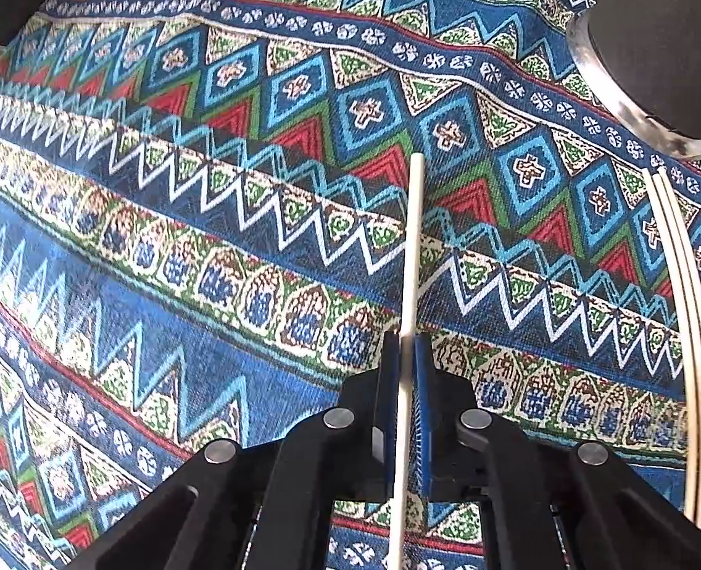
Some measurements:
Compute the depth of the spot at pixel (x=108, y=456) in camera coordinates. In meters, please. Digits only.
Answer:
0.13
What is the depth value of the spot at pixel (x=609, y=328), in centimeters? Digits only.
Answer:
13
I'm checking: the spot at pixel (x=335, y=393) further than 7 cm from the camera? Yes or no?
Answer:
yes
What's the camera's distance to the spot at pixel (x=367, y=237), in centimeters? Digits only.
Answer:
14
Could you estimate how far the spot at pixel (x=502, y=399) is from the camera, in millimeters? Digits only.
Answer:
127
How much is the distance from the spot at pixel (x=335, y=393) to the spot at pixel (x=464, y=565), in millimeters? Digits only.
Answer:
88
